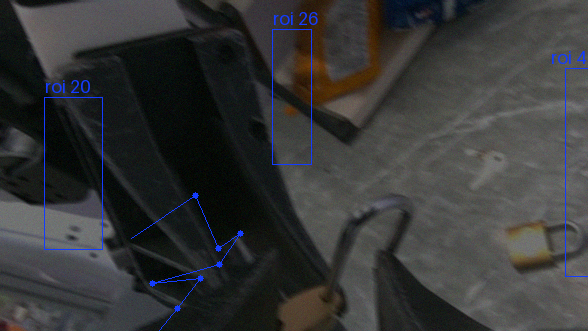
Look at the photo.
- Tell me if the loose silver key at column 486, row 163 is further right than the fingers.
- yep
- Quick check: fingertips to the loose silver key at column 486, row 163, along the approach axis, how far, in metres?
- approximately 0.226 metres
